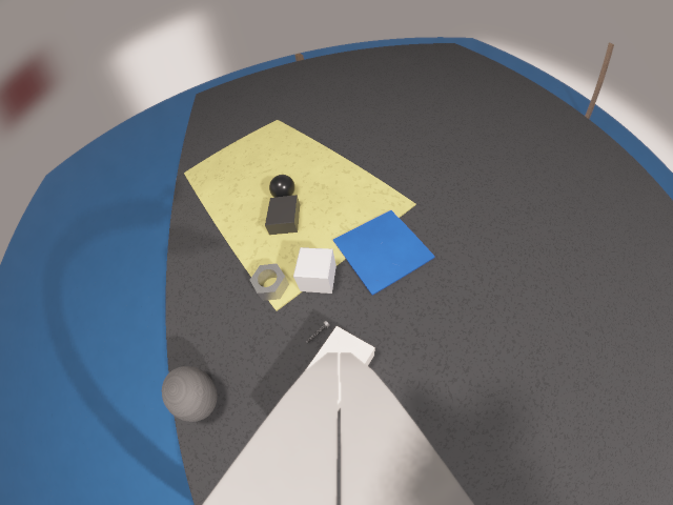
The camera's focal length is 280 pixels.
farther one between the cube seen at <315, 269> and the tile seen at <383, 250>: tile
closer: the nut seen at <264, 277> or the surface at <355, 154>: nut seen at <264, 277>
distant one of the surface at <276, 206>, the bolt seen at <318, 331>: surface at <276, 206>
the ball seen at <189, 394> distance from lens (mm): 219
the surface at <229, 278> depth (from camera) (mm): 356
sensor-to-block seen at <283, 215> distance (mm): 376
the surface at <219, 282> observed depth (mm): 354
